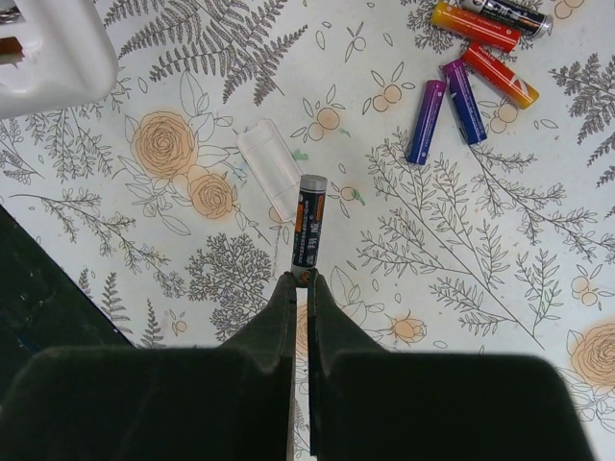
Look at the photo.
what is distance of the spot at (378, 36) to the camera
=> Close to 19.7 centimeters.
Work out how far the spot at (86, 324) is from the camera's viewpoint.
=> 26.1 centimeters or so.
The spot at (378, 36) from the spot at (440, 148), distance?
=> approx 6.8 centimeters
In this picture, how far from the camera is the spot at (206, 41)?
=> 20.8 centimeters.
depth of the spot at (109, 162)
=> Depth: 23.1 centimeters.
need distance the spot at (206, 41) to the spot at (488, 164)
=> Around 17.0 centimeters.
How far away does the spot at (440, 148) sit from the point where this was shot?
=> Depth: 20.5 centimeters.
